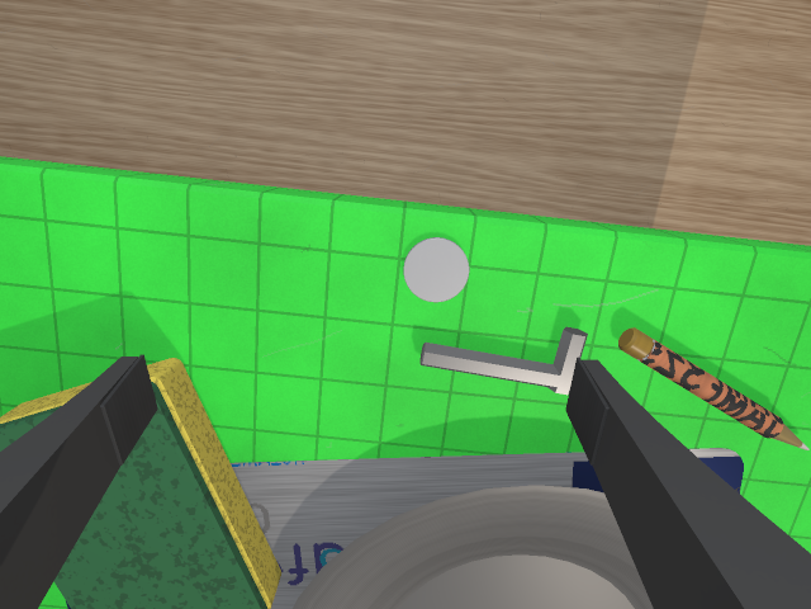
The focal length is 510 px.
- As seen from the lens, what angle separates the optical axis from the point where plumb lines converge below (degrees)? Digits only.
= 17
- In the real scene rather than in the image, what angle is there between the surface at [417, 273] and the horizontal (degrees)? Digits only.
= 0
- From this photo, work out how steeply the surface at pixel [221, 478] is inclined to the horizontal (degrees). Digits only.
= 90
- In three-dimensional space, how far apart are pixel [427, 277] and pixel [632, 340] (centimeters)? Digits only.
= 7.5
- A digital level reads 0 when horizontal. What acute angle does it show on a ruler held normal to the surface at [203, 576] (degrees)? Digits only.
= 90
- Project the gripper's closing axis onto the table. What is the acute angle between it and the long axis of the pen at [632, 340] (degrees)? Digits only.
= 30
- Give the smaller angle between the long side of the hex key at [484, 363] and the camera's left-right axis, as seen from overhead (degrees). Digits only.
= 10
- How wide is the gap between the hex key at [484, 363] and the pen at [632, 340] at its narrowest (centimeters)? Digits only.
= 1.2
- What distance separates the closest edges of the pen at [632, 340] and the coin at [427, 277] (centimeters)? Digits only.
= 6.0
